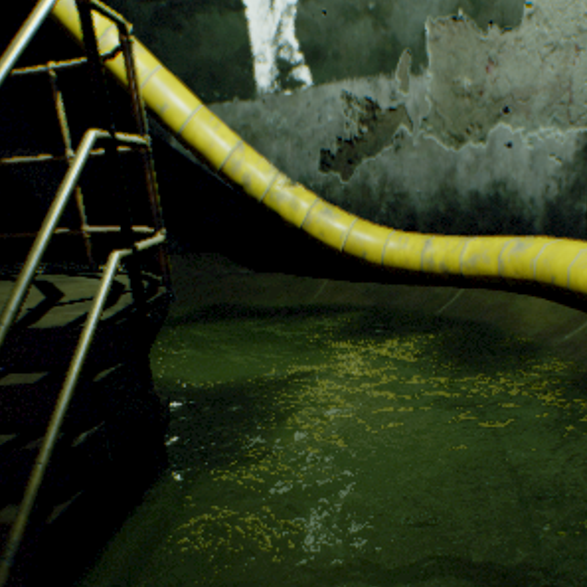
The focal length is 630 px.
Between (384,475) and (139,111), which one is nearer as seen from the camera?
(384,475)

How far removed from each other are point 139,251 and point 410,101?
4.28 m

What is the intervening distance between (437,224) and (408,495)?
13.3 feet

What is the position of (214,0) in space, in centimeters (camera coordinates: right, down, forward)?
(-75, -284, 723)

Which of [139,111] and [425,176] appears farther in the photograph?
[425,176]

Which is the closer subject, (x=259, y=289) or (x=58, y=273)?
(x=58, y=273)

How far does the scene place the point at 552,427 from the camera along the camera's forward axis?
129 inches

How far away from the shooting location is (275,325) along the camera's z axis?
6.38 metres

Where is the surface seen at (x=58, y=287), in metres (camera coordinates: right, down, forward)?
(-1.37, 0.00, 3.95)

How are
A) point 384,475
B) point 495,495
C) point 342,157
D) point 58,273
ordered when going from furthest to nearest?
1. point 342,157
2. point 58,273
3. point 384,475
4. point 495,495

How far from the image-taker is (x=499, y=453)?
330 centimetres

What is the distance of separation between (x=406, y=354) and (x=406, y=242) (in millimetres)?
1692

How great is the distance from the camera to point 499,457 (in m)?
3.28

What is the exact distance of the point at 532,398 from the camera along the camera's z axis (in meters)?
3.73

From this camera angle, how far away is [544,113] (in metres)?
5.44

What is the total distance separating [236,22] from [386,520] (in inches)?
232

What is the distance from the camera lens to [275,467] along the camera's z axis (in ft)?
11.3

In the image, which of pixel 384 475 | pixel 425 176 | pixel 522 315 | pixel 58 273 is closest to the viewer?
pixel 384 475

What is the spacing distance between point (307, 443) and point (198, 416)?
762mm

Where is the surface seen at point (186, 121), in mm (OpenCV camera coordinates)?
(-977, -1550, 6600)

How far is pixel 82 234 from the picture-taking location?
459 centimetres

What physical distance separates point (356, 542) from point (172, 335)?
14.0 ft

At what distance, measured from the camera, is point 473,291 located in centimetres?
589
